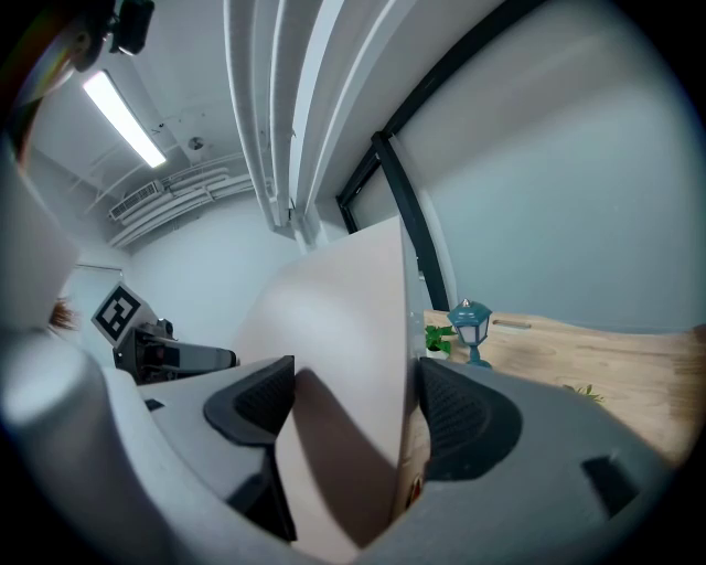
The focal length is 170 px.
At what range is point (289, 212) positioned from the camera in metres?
2.076

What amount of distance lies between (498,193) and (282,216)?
7.575 feet

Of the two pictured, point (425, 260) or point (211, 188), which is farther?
point (211, 188)

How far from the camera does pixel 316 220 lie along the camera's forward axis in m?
1.828

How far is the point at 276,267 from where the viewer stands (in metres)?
2.418

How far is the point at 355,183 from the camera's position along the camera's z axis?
1334mm

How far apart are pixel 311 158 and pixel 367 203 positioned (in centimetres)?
62.7

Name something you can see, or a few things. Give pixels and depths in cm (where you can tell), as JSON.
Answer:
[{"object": "folder", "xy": [341, 320]}, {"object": "teal lantern", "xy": [471, 328], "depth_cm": 24.4}]

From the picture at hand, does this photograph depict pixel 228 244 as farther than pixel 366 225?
Yes

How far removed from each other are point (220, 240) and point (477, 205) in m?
3.065

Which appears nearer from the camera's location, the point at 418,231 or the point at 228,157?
the point at 418,231

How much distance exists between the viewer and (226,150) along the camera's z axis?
1.673 metres

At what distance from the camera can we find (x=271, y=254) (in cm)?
240.4

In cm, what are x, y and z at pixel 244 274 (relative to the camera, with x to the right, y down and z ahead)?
(-168.3, -3.3, 224.8)

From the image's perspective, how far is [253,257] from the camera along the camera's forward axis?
2.303 meters

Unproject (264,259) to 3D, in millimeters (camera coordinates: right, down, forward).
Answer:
(-1399, -255, 2360)

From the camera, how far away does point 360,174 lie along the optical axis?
4.027 ft

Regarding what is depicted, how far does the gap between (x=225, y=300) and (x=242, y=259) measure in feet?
2.216
